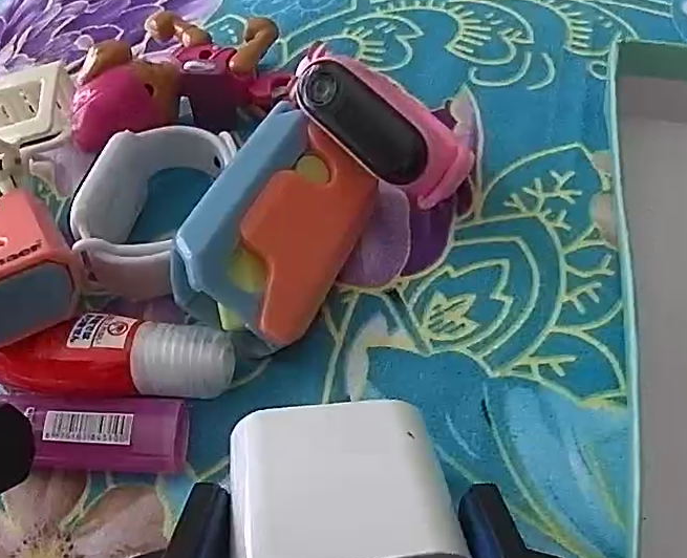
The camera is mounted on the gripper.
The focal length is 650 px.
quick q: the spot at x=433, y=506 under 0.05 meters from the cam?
no
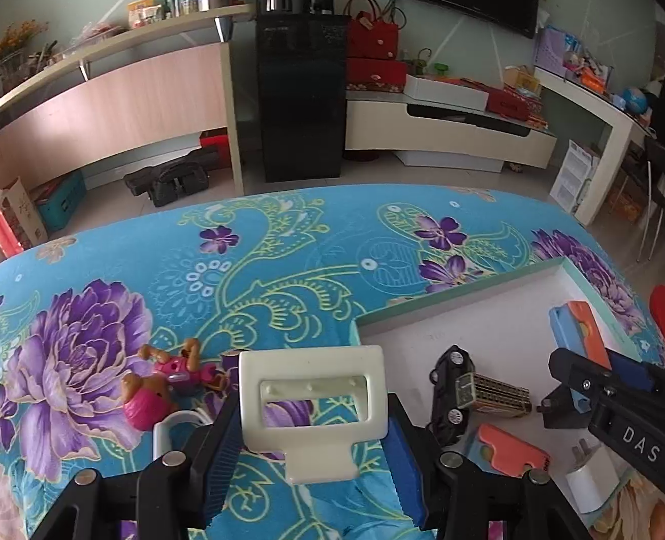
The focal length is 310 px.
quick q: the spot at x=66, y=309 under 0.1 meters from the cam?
no
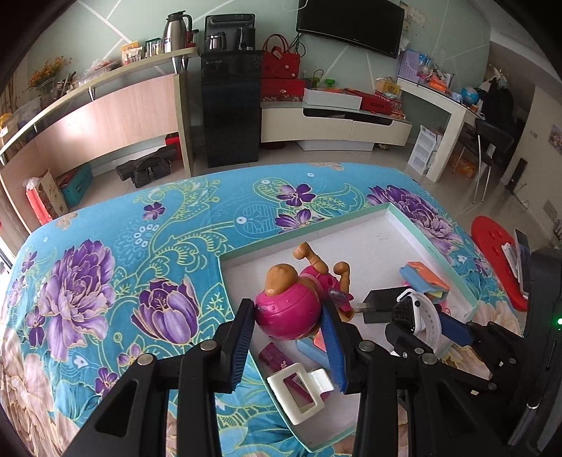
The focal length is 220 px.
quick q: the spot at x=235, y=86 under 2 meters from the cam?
yes
